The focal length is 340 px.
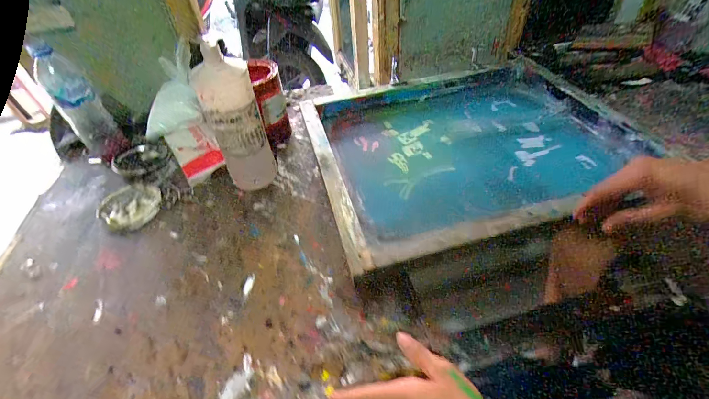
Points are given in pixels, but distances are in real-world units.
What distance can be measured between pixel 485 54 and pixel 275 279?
2.748 ft

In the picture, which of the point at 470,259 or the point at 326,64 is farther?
the point at 326,64

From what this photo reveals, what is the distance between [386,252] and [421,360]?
0.14 metres

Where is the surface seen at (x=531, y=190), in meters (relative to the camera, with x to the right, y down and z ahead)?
(0.301, -0.016, 0.572)

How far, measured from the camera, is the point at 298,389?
0.37 meters

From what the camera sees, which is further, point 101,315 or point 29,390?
point 101,315

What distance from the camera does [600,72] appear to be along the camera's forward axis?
723 millimetres

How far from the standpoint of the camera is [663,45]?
2.411 feet

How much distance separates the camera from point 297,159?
65.0 cm

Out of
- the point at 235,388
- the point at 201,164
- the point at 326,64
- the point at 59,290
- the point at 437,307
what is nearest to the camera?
the point at 235,388

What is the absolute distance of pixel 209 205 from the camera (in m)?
0.58

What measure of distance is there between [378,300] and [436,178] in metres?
0.26

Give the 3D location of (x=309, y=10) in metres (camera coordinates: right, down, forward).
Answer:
(-0.185, -0.779, 1.383)

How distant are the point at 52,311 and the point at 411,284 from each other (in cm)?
48.2

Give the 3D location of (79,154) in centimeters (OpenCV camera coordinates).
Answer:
(-57.4, -9.3, 69.9)

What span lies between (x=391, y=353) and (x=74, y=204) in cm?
60.1

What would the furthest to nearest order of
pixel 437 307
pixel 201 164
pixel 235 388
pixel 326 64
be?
pixel 326 64 → pixel 201 164 → pixel 437 307 → pixel 235 388

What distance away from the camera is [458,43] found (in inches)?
33.78

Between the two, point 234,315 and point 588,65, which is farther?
point 588,65

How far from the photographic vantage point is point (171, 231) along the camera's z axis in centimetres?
53.7

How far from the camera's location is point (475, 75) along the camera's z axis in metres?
0.76

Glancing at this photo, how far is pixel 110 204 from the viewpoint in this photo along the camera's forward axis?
57.5 centimetres

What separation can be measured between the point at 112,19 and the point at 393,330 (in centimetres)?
77.5
